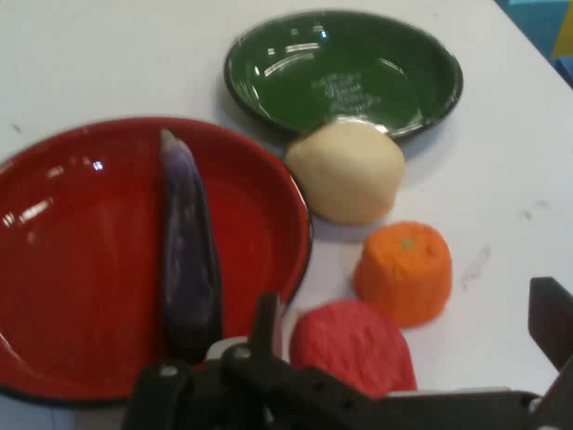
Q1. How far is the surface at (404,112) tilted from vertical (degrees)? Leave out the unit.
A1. 86

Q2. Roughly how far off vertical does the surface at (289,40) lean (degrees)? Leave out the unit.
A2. 46

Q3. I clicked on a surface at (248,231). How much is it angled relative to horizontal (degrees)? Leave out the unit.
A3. 8

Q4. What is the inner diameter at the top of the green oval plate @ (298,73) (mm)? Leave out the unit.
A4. 206

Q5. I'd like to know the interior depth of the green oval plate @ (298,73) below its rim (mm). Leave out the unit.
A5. 29

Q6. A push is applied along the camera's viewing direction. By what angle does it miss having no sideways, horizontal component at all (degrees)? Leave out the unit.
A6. 43

